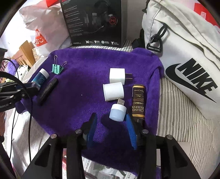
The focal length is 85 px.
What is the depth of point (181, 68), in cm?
11.4
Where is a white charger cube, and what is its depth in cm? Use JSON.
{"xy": [117, 75], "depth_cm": 14.9}
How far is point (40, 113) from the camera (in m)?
0.14
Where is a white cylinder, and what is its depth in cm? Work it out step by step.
Location: (113, 91)
Opposite edges: (103, 93), (123, 90)
Apparent size = sqrt((123 - 103)^2 + (93 - 90)^2) = 20 px
Physical size: about 3.1 cm
Distance = focal length * physical size / apparent size = 85 * 3.1 / 20 = 13.2 cm
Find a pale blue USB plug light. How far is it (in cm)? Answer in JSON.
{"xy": [118, 111], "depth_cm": 11.9}
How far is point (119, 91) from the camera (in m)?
0.13
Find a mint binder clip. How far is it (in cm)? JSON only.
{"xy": [57, 68], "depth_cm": 19.5}
